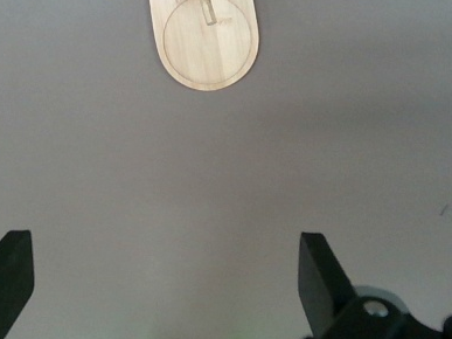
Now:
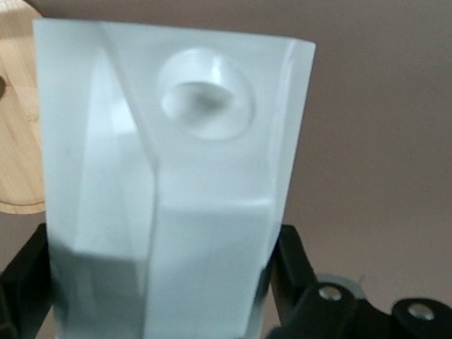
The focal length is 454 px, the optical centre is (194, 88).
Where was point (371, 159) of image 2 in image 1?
out of view
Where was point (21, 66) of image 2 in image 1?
out of view
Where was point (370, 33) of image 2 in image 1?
out of view
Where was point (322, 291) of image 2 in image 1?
on the gripper
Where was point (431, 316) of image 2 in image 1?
on the gripper
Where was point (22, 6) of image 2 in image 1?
out of view
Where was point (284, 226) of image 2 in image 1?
on the gripper
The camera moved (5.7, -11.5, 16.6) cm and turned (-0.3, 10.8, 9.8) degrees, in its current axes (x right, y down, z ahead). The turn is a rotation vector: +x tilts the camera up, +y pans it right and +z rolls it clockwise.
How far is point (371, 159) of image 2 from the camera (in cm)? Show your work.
Match in image 1: out of view, so can't triangulate
Depth ≈ 51.6 cm
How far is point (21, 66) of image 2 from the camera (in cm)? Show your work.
Match in image 1: out of view, so can't triangulate
Depth ≈ 41.8 cm
